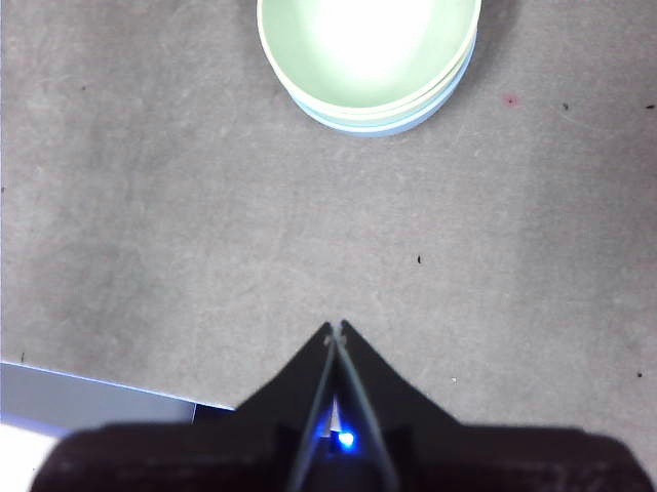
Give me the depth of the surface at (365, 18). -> Maybe 36.7 centimetres.
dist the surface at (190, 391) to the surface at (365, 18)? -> That's roughly 32.4 centimetres.
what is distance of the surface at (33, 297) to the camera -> It's about 41.0 centimetres away.
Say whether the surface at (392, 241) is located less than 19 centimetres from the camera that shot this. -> No
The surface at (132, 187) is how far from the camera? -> 40.3 centimetres, roughly.
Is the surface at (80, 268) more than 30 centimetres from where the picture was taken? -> Yes
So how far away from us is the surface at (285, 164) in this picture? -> Around 37.5 centimetres.
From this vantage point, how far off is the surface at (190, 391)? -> 36.4 centimetres from the camera.
